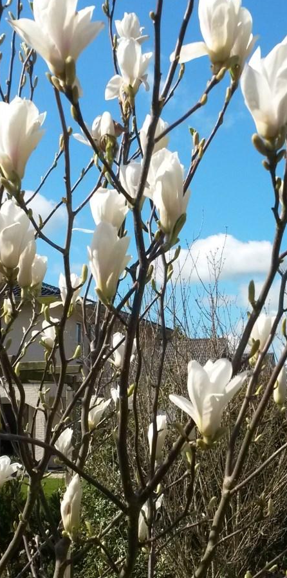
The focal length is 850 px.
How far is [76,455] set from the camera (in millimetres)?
1287

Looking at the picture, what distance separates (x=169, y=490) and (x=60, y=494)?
771mm

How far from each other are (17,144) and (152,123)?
207mm

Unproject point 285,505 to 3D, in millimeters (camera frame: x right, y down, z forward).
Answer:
(1016, 1549, 5968)

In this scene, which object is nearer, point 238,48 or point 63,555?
point 238,48

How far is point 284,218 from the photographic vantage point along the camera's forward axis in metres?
1.12

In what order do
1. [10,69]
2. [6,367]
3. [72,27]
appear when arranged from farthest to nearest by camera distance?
[10,69] → [6,367] → [72,27]

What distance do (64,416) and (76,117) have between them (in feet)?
2.53

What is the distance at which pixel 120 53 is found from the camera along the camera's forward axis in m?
1.60

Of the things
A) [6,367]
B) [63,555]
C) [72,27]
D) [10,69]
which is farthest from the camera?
[10,69]

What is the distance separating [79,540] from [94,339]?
1.46 ft

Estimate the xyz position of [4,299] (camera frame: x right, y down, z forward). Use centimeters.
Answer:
(-31, 2, 193)

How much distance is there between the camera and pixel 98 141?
166cm

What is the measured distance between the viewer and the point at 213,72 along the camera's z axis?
4.05ft

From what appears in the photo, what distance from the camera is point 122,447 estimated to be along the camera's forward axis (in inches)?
43.5

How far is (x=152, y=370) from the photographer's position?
247 inches

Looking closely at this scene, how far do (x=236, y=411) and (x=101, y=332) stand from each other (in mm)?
3450

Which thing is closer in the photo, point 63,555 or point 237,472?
point 237,472

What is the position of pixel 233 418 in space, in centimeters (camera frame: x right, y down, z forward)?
(53, 76, 493)

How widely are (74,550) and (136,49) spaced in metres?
1.65

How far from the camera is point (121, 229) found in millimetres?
1411

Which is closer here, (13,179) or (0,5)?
(13,179)

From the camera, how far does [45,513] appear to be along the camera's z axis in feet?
5.83
